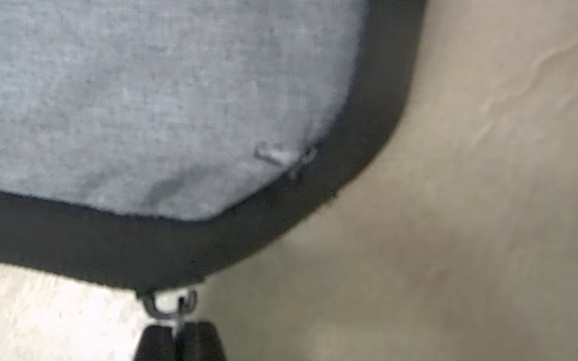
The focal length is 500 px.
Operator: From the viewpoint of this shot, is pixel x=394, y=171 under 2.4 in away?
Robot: no
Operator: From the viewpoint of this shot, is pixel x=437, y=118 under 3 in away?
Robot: no
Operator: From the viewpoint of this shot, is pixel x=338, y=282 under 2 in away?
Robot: no
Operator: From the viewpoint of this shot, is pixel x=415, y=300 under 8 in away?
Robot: yes
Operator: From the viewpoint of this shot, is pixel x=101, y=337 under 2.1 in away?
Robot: no
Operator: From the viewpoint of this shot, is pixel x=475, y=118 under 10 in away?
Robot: yes
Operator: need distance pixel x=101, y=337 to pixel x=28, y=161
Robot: about 1.6 in
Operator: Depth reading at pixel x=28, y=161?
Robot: about 3.7 in
